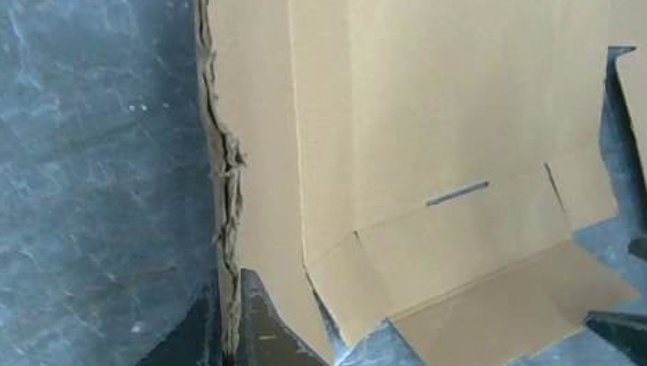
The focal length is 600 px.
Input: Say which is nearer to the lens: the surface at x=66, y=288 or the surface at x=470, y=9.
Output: surface at x=66, y=288
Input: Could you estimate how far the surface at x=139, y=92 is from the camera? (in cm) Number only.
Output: 35.9
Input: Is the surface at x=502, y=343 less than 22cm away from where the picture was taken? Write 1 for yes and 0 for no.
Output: 0
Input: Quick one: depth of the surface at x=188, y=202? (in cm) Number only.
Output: 35.7
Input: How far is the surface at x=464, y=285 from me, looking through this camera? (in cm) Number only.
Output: 43.4
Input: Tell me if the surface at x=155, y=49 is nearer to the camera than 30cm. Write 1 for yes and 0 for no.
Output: 0
